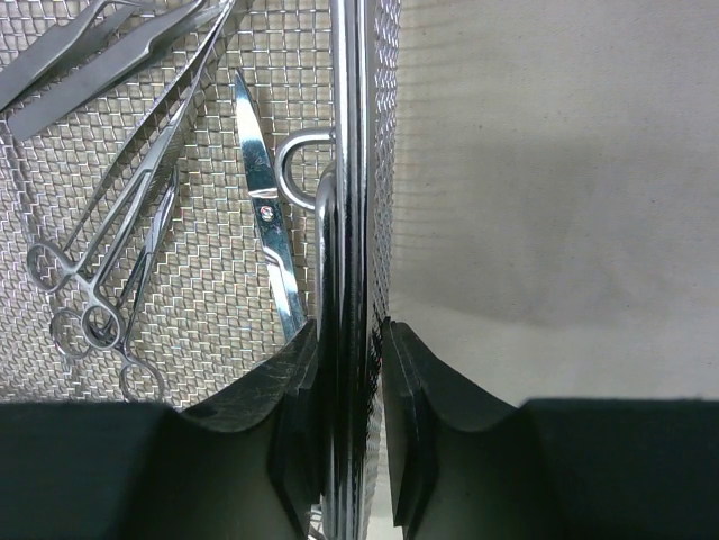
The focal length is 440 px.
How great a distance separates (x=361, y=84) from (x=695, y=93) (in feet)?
0.309

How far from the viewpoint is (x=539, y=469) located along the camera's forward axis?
0.101ft

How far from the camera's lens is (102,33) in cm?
15.1

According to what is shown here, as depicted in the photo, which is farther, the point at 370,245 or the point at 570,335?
the point at 570,335

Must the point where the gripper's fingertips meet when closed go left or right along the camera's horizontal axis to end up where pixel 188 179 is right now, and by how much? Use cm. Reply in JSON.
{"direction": "left", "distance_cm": 6.2}

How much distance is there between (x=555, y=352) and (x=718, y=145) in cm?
7.9

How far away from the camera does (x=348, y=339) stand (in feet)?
0.363

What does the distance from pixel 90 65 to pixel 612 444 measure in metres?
0.190

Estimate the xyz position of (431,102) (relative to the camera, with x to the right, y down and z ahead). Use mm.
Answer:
(23, -51, 136)

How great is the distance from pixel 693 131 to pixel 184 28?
158 mm

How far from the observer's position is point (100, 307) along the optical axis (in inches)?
8.04

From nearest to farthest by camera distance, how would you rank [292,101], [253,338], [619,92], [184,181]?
[619,92] < [292,101] < [184,181] < [253,338]

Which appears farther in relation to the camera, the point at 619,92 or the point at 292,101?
the point at 292,101

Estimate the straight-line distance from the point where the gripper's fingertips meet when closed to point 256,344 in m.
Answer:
0.061

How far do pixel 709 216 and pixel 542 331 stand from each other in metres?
0.060

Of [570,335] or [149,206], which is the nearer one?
[570,335]

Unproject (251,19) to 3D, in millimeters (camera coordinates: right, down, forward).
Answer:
(-34, -80, 141)

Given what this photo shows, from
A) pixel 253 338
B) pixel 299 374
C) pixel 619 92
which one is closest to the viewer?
pixel 299 374

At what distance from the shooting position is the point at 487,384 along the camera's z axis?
169mm

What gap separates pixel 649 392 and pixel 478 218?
0.087 m

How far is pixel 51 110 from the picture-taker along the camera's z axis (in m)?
0.167

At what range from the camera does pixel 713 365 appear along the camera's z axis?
0.472 feet

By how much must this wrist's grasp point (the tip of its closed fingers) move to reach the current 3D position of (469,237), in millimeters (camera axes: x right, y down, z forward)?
(41, -29, 0)

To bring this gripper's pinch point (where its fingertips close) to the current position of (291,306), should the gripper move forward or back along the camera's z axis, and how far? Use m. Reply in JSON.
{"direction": "forward", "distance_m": 0.026}

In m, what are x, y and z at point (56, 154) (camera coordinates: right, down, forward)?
(-0.122, -0.046, 0.178)

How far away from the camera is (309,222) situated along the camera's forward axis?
163 millimetres

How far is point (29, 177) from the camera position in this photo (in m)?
0.185
